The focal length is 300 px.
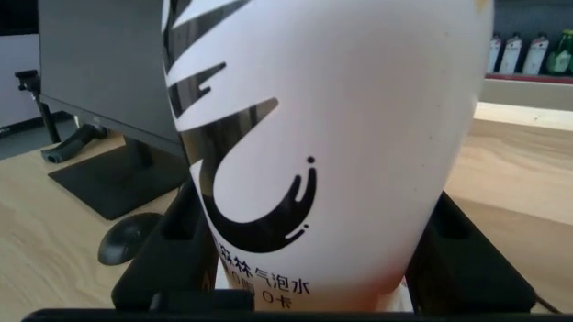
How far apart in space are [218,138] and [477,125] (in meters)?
0.421

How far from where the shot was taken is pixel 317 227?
0.215 feet

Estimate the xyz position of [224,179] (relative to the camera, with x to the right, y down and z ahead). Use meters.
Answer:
(-0.014, 0.004, 0.066)

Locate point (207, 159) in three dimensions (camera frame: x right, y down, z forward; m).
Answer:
(-0.018, 0.000, 0.066)

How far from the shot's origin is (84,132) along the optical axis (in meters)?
0.634

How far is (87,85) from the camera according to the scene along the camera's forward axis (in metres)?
0.464

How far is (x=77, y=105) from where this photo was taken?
49.9 cm

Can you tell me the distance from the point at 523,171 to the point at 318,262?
434mm

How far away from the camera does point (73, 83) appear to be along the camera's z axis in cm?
49.4

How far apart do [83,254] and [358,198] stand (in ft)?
1.336

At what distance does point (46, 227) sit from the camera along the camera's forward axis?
40.3cm

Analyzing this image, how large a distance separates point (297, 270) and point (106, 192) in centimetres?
49.0

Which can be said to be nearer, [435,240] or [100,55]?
[435,240]

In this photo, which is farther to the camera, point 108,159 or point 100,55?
point 108,159

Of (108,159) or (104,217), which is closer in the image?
(104,217)

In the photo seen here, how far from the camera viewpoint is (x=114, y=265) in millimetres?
338

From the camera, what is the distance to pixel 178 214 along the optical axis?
3.34 inches

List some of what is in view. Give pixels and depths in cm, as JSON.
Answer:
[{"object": "bottle", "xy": [321, 133], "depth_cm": 5.6}]
